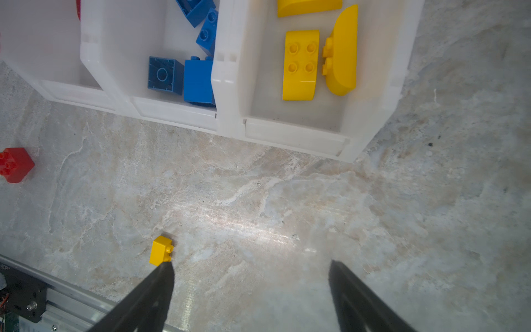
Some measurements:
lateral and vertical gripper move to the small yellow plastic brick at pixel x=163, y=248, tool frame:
11 cm to the left, then 11 cm down.
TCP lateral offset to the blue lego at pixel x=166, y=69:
9 cm to the left.
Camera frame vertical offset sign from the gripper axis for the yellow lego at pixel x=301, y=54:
Up.
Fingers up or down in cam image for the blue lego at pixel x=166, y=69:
Up.
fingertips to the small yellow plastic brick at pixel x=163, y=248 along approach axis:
11 cm.
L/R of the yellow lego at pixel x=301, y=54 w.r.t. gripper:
Right.
